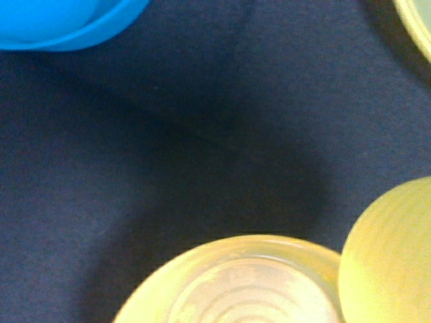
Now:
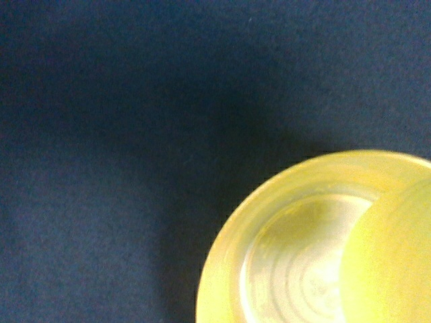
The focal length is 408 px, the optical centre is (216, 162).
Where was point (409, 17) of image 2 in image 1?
[314, 79]
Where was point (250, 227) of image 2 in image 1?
[167, 297]
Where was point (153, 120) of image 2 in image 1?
[67, 192]
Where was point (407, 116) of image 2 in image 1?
[317, 176]
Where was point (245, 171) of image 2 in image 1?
[161, 239]
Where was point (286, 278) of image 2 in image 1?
out of view
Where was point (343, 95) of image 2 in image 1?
[254, 159]
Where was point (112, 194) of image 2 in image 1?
[29, 269]
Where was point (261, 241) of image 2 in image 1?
[180, 308]
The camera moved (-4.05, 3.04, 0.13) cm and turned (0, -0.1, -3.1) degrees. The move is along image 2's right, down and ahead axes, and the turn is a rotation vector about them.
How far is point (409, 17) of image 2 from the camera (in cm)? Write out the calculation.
Match in image 1: (314, 79)
Lens distortion: small
Corrected for the turn = (314, 79) rotated by (0, 0.1, 3.1) degrees = (319, 84)
Parallax in x = 319 - 409 = -90 px
Pixels from centre = 319 - 216 = 103 px
Depth = (focal length · move right - pixels from centre · move ahead) / parallax = (408 · (-4.05) - 103 · 0.13) / (-90) = (-1652.4 - 13.39) / (-90) = -1665.79 / (-90) = 18.5 cm
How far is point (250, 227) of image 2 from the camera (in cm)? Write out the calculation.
Match in image 1: (167, 297)
Lens distortion: small
Corrected for the turn = (167, 297) rotated by (0, 0.1, 3.1) degrees = (160, 294)
Parallax in x = 160 - 250 = -90 px
Pixels from centre = 160 - 216 = -56 px
Depth = (focal length · move right - pixels from centre · move ahead) / parallax = (408 · (-4.05) - (-56) · 0.13) / (-90) = (-1652.4 - (-7.28)) / (-90) = -1645.12 / (-90) = 18.3 cm
